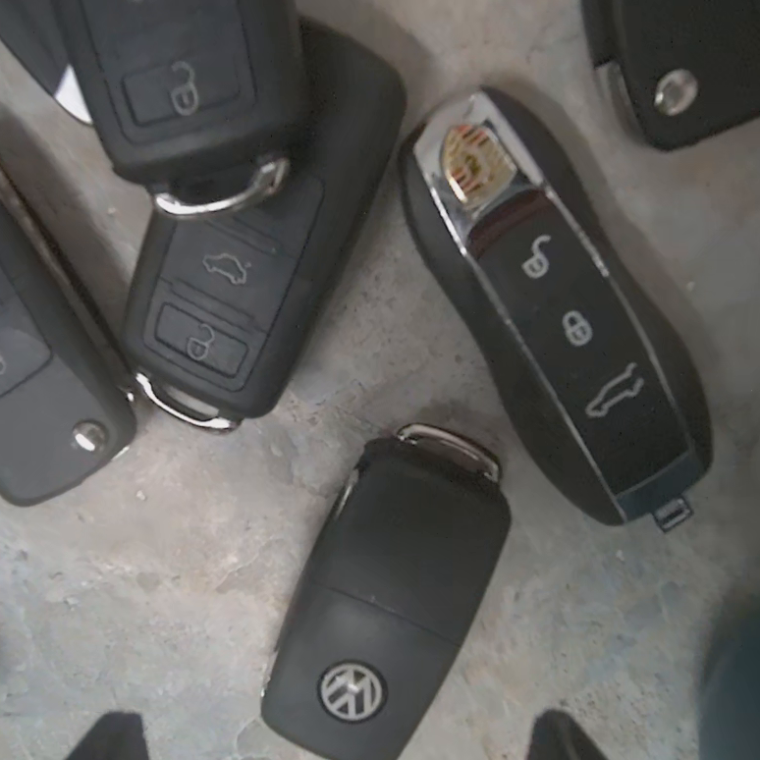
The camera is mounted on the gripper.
Depth reading at the black car key? Report lengths in centimetres.
Answer: 13.0 centimetres
Find the true width of the black car key. Report lengths in centimetres.
Answer: 3.5 centimetres
